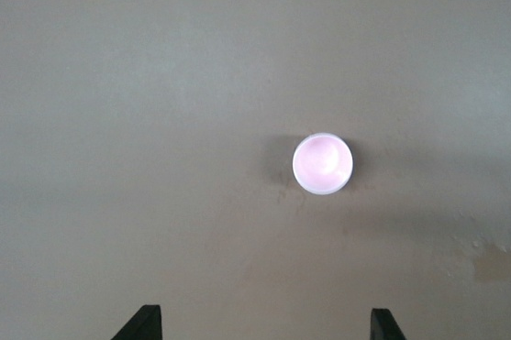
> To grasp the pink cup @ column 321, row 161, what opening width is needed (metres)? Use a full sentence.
To fit around the pink cup @ column 321, row 161, the fingers should spread 0.084 metres.
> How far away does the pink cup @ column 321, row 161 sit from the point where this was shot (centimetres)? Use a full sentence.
The distance between the lens and the pink cup @ column 321, row 161 is 51.4 centimetres.
